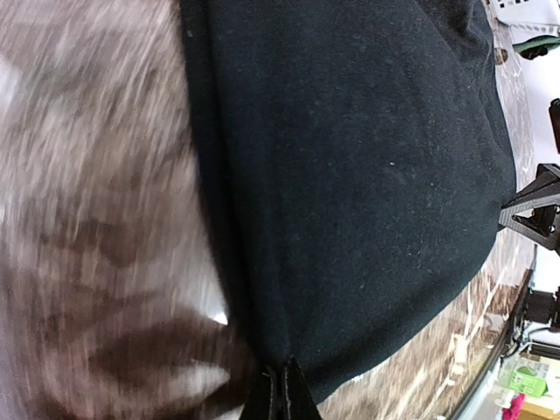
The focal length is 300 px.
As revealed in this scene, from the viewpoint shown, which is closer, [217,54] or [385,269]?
[217,54]

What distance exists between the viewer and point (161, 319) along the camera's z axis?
7.5 cm

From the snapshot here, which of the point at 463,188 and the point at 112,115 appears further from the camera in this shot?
the point at 463,188

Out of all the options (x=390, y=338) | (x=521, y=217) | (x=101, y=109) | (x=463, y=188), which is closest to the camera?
(x=101, y=109)

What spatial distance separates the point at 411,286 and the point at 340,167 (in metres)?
0.077

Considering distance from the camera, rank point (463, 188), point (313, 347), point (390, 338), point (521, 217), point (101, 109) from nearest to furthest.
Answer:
point (101, 109) < point (313, 347) < point (390, 338) < point (463, 188) < point (521, 217)

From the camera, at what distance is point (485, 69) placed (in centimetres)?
22.1

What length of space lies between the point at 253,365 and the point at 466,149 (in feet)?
0.606

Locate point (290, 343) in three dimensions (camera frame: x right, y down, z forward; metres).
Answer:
(0.006, 0.045, 0.095)

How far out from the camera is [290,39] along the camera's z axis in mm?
91

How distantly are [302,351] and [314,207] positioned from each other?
0.051 metres

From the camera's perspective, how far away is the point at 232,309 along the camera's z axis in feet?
0.282

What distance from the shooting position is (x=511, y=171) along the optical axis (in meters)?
0.262

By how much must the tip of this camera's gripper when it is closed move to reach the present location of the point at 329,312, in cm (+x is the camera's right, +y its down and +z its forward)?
(1.8, -1.7, 1.2)

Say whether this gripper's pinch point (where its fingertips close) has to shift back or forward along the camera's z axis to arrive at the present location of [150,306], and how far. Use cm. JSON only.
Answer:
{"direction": "back", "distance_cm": 1.9}

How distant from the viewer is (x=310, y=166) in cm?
9.7

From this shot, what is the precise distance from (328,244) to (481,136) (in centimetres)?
18.8

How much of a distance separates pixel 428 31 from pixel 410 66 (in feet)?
0.159

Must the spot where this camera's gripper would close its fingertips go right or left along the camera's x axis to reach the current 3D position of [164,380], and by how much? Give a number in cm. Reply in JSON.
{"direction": "left", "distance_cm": 3.4}

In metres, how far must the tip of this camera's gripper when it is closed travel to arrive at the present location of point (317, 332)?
0.020

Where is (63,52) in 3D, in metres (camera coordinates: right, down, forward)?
(-0.053, -0.040, 0.056)

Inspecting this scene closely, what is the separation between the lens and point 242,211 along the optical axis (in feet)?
0.277

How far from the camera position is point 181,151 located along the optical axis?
76 mm

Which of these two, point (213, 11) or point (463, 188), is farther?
point (463, 188)

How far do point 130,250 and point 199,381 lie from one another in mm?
47

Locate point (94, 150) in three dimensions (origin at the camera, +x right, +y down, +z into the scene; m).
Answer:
(-0.043, -0.015, 0.064)

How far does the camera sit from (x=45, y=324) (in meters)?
0.057
